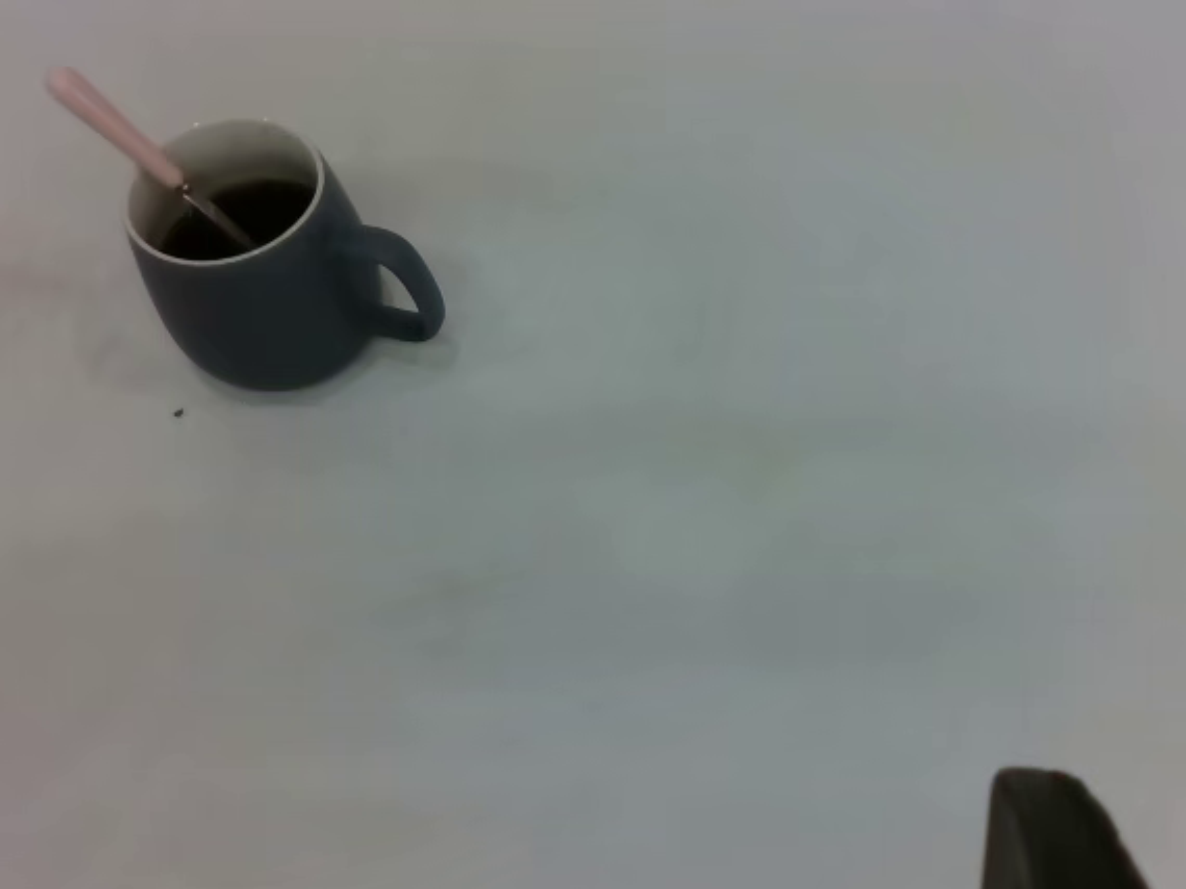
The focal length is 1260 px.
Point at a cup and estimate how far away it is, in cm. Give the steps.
Pixel: (284, 313)
Endpoints: (184, 351), (345, 194)
Size in the image = sqrt((345 - 184)^2 + (351 - 194)^2) = 225 px
Actual size ≈ 9.5 cm
Depth = focal length * actual size / size in the image = 1260 * 9.5 / 225 = 53.2 cm
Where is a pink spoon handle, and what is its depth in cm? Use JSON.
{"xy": [67, 84], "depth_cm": 48.3}
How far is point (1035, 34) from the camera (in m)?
0.673
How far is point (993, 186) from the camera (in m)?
0.621
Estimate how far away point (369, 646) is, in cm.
50.6
